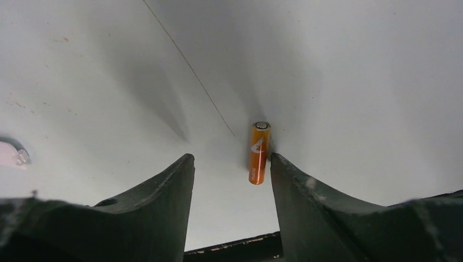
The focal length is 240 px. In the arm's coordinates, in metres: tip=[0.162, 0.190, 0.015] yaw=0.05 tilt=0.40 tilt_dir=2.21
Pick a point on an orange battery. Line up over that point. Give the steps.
Orange battery: at (261, 126)
Spot straight below the gripper: (234, 153)
Error right in the picture ~ 0.016 m
Error up in the picture ~ 0.024 m
Picture right, in the arm's axes = (cos(yaw), sin(yaw)) = (cos(0.05), sin(0.05)) = (0.999, 0.050)
Picture up, in the arm's axes = (-sin(yaw), cos(yaw)) = (-0.050, 0.999)
Move = error right * picture right + error up * picture up = 0.016 * (0.999, 0.050) + 0.024 * (-0.050, 0.999) = (0.015, 0.025) m
Target = tip + move = (0.162, 0.190) + (0.015, 0.025) = (0.177, 0.215) m
Length of the move = sqrt(0.015**2 + 0.025**2) = 0.029 m
Lined up before the move (within 0.02 m)? 0.029 >= 0.02, so no
